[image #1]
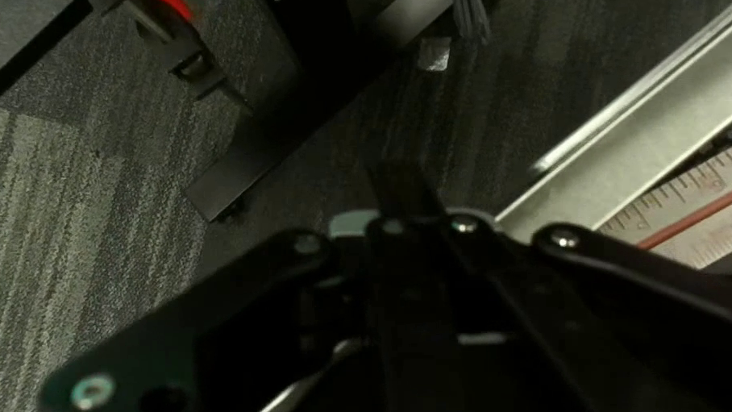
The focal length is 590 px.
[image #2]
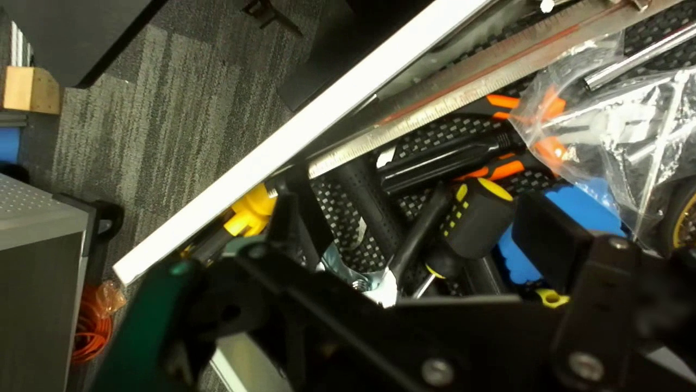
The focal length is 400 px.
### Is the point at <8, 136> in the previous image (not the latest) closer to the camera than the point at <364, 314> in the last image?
No.

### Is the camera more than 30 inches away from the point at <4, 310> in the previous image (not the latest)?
Yes.

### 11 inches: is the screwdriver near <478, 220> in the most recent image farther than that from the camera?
No.

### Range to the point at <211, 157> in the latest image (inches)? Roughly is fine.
48 inches.

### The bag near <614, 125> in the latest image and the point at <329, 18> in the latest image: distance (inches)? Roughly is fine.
39 inches.

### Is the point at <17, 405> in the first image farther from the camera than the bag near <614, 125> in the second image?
Yes.

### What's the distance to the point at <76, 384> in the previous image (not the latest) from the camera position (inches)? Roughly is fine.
3 inches.

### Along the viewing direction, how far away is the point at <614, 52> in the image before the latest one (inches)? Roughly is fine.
39 inches.

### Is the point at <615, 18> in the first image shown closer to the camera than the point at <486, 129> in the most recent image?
No.

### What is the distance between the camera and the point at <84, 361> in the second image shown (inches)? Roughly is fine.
58 inches.

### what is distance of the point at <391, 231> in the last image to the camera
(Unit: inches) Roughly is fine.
10 inches.

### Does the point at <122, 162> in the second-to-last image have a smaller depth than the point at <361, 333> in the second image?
No.

